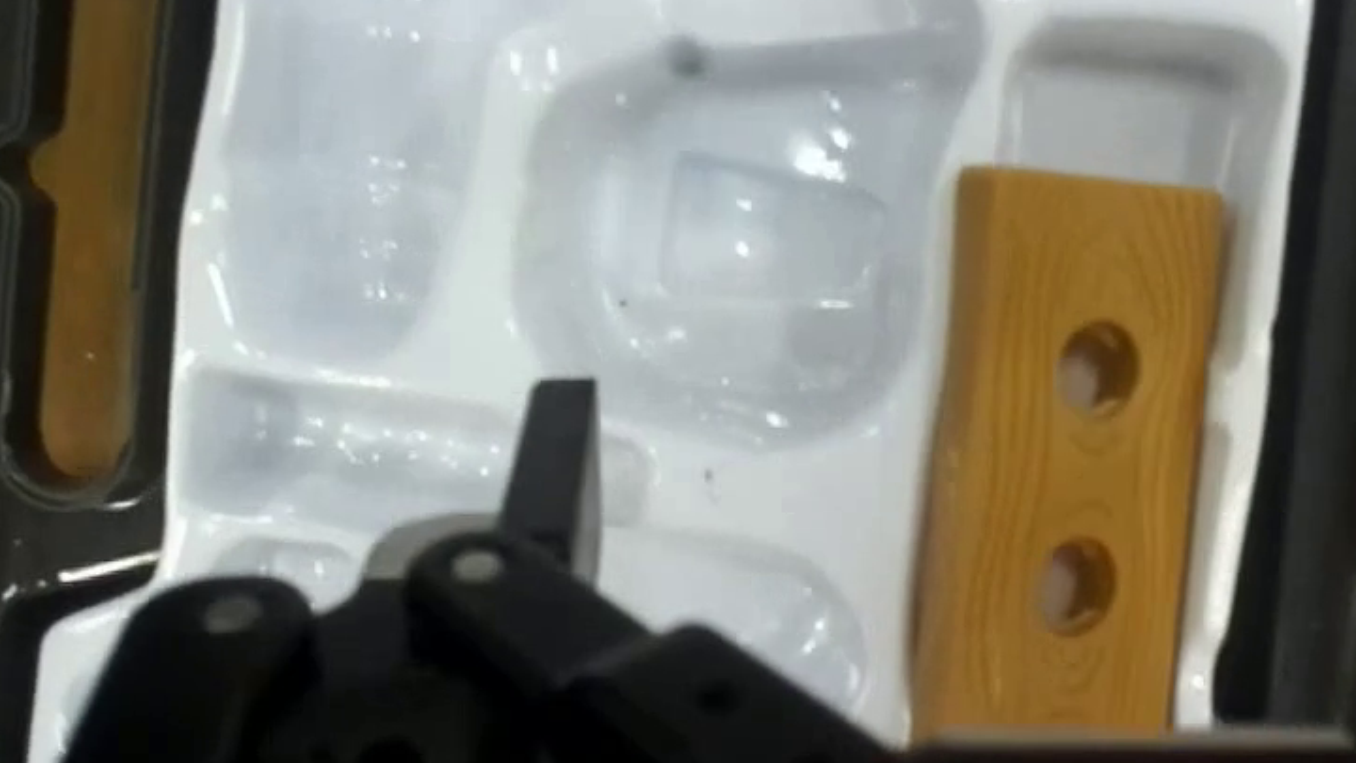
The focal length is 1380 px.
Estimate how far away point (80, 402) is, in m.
0.214
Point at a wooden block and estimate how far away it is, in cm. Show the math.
Position in the image: (1068, 432)
Edge pixels: (933, 450), (1195, 476)
Apparent span = sqrt((1195 - 933)^2 + (476 - 450)^2) = 263 px
Physical span ≈ 3.6 cm
Depth = focal length * physical span / apparent span = 1380 * 3.6 / 263 = 18.9 cm
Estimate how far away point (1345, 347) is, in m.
0.195
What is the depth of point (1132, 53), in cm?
19.7
